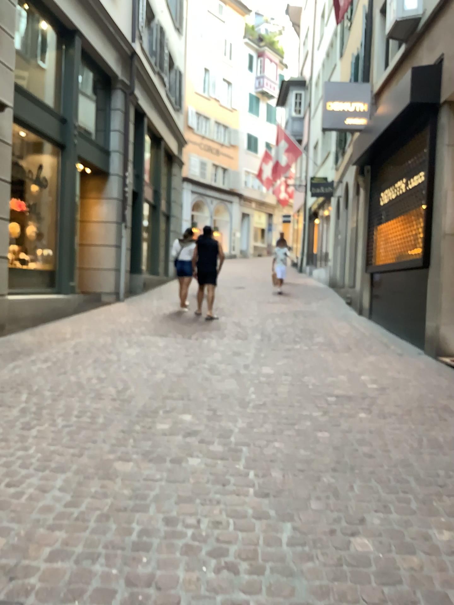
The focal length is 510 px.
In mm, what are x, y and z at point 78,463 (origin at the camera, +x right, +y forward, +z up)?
(-847, 2918, -958)

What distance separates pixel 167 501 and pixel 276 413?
150 cm

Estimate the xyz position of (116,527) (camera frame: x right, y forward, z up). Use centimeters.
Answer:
(-49, 227, -103)

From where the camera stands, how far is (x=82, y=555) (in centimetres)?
207

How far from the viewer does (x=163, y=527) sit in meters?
2.28

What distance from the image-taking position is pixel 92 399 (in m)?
4.06

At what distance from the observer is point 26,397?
4.06 m

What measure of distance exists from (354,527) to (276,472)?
24.5 inches

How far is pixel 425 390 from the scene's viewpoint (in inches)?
177

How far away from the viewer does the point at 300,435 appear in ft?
11.2

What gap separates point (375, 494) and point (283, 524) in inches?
23.3

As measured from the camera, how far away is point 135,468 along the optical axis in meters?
2.87

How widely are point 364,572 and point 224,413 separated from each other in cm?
192

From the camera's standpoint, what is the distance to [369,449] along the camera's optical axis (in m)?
3.20

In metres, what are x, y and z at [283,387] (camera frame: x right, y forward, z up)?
(0.51, 4.51, -0.81)

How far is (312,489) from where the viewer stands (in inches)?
105
